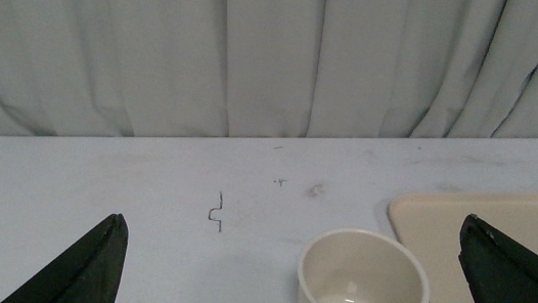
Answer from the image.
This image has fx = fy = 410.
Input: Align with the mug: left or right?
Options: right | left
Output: right
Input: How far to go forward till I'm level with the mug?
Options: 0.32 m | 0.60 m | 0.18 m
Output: 0.18 m
